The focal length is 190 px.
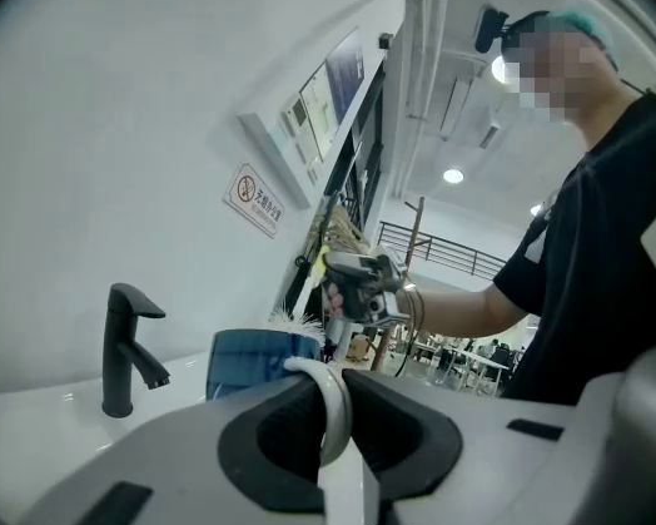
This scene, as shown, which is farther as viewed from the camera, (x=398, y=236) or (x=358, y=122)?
(x=398, y=236)

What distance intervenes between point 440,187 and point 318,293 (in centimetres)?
580.6

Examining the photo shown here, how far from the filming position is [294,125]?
1.450ft

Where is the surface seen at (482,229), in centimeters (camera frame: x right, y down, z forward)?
(457.6, -102.9, 469.4)

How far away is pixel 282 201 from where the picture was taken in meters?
0.607

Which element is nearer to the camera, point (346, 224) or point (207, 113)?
point (207, 113)

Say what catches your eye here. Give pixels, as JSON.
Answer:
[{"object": "bristles", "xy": [288, 322]}, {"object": "blue cup", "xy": [252, 362]}]

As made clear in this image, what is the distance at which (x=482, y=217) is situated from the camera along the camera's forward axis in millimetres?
4760

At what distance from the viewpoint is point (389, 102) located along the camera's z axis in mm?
2960

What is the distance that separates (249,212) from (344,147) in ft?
6.041

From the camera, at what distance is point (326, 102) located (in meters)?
0.561

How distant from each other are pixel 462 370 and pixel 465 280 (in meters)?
2.529

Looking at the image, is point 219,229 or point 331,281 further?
point 219,229

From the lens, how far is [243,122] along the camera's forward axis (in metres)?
0.350

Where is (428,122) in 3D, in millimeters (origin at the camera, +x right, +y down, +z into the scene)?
(2196, -3122, 3383)

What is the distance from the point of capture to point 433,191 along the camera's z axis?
513.4cm

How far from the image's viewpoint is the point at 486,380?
277.8cm

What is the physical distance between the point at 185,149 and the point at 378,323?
0.455m
